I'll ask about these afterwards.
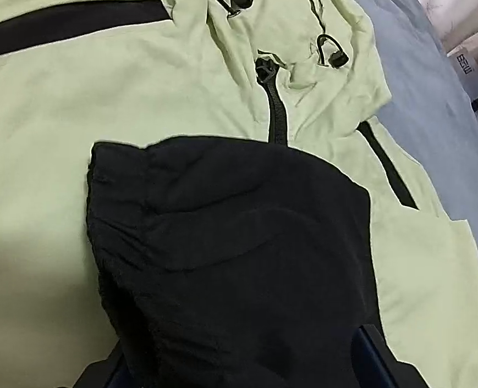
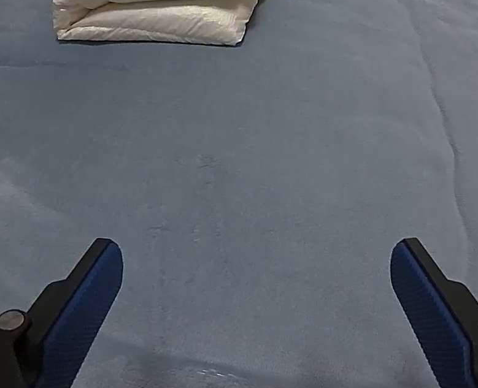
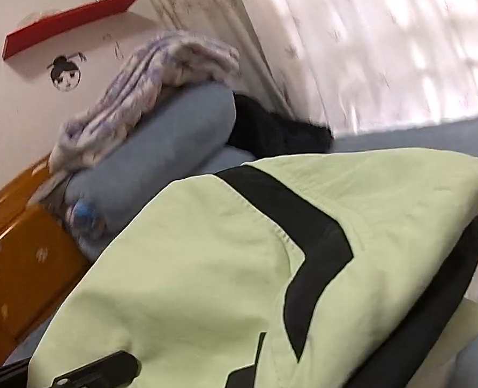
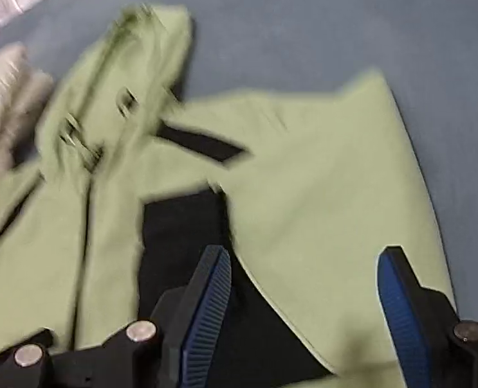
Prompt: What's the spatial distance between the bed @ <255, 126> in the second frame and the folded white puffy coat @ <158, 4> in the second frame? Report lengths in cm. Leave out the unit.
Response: 23.2

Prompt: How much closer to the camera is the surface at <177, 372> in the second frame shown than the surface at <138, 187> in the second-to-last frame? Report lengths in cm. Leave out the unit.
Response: 58.3

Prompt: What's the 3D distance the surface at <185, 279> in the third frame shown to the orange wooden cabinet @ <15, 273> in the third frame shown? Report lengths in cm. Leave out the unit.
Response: 115.6

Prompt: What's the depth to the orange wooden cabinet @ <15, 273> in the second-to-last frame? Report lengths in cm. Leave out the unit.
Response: 97.6

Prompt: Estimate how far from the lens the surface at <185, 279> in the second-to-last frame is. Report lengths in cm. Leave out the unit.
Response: 16.8

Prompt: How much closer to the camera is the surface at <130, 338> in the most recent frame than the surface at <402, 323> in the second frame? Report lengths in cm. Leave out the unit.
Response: 19.4

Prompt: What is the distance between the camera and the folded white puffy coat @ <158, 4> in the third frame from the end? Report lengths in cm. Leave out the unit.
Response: 45.3

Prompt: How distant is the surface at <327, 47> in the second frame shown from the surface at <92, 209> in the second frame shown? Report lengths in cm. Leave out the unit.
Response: 35.7

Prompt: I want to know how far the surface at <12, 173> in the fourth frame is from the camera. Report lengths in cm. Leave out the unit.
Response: 50.8

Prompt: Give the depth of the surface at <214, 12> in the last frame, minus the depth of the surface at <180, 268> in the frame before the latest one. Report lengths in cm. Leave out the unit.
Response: 35.4

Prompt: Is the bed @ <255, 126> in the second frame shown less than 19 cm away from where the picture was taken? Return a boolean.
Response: False

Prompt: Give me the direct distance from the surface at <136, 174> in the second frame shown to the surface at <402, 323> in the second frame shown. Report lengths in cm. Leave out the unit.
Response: 27.2

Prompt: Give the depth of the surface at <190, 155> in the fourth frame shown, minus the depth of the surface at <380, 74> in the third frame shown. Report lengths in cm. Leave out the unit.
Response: -71.3

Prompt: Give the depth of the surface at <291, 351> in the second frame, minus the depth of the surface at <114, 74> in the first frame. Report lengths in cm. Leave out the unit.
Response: 11.1

